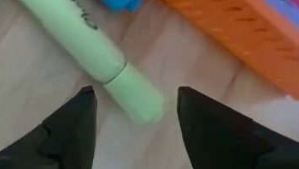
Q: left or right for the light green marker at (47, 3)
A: The answer is left.
